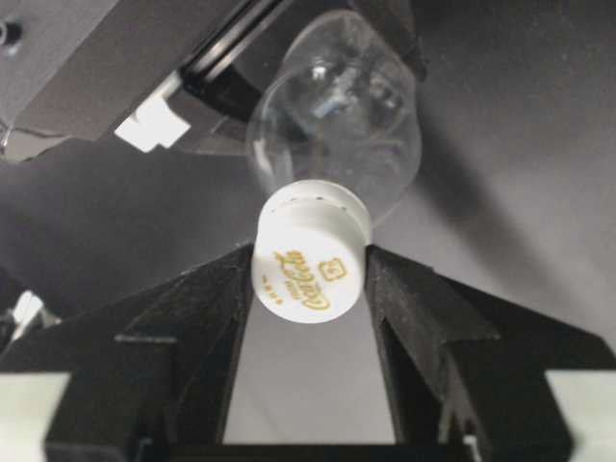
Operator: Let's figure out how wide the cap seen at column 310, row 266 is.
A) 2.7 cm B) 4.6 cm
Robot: A) 2.7 cm
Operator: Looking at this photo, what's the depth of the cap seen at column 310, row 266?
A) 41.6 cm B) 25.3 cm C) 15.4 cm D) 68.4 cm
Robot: C) 15.4 cm
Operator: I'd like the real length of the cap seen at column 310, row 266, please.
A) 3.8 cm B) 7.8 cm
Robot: A) 3.8 cm
